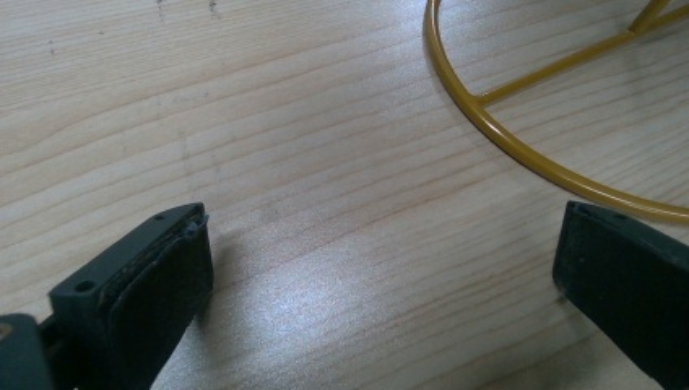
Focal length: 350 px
depth reading for point <215, 21>:
149 millimeters
point <621, 324> distance from lens:
71 millimeters
point <171, 148> depth:
124 millimeters
point <106, 190> z distance from camera:
118 millimeters
point <215, 21> to point <460, 304> straight line:
146 millimeters
point <460, 304> distance from lens:
104 millimeters
point <280, 314> to point <171, 148> dist:
70 millimeters
point <280, 314> depth:
103 millimeters
